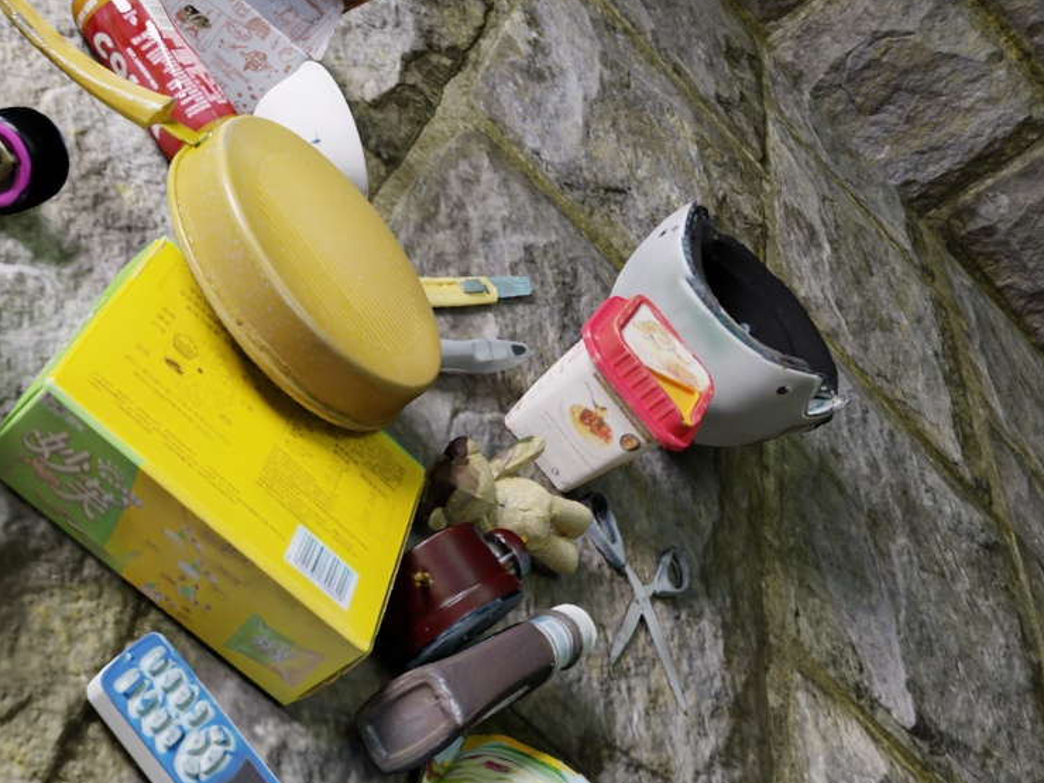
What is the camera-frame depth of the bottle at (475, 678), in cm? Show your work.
Edges: (367, 753), (584, 609)
Actual span across the view ≈ 14.9 cm
Span in the image = √((584 − 367)² + (753 − 609)²) = 260 px
Focal length ≈ 1290 px
Depth = focal length × actual span ÷ span in the image = 1290 × 14.9 ÷ 260 = 73.9 cm
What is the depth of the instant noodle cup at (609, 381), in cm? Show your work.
Edges: (540, 470), (688, 346)
Actual span across the view ≈ 14.8 cm
Span in the image = √((688 − 540)² + (470 − 346)²) = 193 px
Depth = focal length × actual span ÷ span in the image = 1290 × 14.8 ÷ 193 = 98.9 cm
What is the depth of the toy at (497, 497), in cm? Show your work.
Edges: (433, 465), (593, 521)
Actual span across the view ≈ 11.5 cm
Span in the image = √((593 − 433)² + (521 − 465)²) = 170 px
Depth = focal length × actual span ÷ span in the image = 1290 × 11.5 ÷ 170 = 87.3 cm
